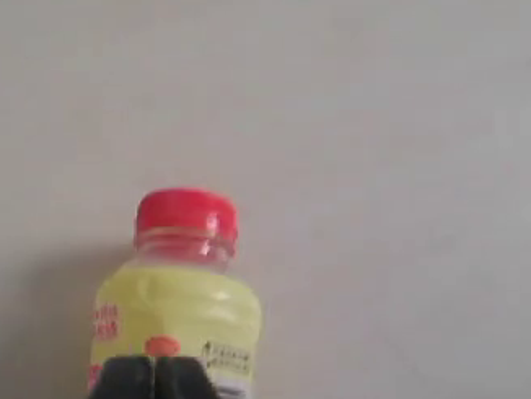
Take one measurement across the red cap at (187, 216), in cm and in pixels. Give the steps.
Real size ≈ 3.8 cm
Endpoints: (139, 208), (237, 225)
Size in the image = sqrt((237 - 139)^2 + (225 - 208)^2) = 99 px
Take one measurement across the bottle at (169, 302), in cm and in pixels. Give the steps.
Real size ≈ 5.9 cm
Endpoints: (97, 294), (260, 314)
Size in the image = sqrt((260 - 97)^2 + (314 - 294)^2) = 164 px
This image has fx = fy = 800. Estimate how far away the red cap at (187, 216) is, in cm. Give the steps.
Depth = focal length * real size / size in the image = 800 * 3.8 / 99 = 30.7 cm
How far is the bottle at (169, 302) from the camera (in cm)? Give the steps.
Depth = focal length * real size / size in the image = 800 * 5.9 / 164 = 28.8 cm
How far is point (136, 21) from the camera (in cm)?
39.3
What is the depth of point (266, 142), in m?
0.366
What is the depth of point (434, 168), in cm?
36.1
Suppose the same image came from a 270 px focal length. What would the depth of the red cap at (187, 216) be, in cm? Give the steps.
Depth = focal length * real size / size in the image = 270 * 3.8 / 99 = 10.4 cm
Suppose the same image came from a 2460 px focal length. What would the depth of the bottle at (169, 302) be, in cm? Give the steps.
Depth = focal length * real size / size in the image = 2460 * 5.9 / 164 = 88.5 cm
